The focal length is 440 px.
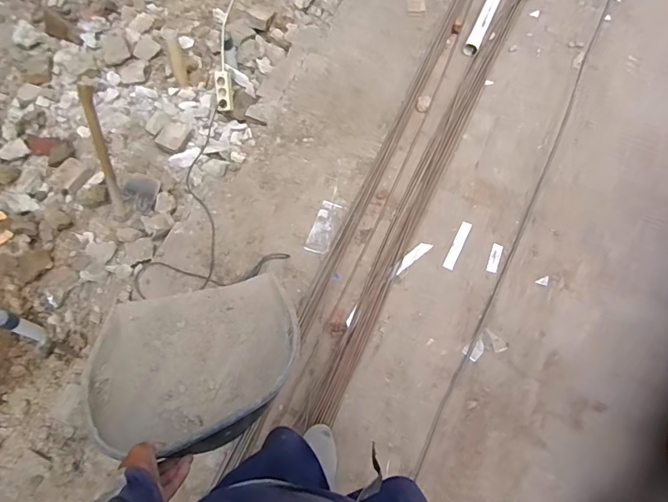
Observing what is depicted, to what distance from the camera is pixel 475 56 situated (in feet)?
6.470

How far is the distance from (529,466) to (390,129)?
51.82 inches

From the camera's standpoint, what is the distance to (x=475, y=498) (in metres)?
1.295

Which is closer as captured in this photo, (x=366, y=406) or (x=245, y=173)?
(x=366, y=406)

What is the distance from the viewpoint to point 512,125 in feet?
6.053

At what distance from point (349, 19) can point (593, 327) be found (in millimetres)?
1711

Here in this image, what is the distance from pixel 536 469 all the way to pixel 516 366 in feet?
1.010

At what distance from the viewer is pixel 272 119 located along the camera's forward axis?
1848 mm

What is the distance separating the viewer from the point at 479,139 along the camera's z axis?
181.8cm

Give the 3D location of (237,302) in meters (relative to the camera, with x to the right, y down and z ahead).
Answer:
(-0.221, 0.118, 1.008)

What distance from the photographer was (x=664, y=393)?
56.31 inches

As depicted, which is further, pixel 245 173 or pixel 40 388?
pixel 245 173

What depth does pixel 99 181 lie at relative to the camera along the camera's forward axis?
5.900 feet

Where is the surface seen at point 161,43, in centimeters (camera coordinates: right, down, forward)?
(-82.4, -98.8, 209.3)

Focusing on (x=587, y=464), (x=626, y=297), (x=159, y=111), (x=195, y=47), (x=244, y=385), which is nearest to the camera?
(x=244, y=385)

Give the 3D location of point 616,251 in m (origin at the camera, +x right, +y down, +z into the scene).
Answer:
(1.064, 0.003, 1.652)

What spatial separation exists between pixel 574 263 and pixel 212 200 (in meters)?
1.383

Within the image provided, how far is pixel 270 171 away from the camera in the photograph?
174.6 cm

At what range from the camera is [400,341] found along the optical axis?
4.881 feet

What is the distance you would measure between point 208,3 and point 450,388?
2.094 meters

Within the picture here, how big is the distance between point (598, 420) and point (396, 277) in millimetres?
788

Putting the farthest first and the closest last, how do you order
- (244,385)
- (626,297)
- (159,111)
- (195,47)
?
(195,47) → (159,111) → (626,297) → (244,385)
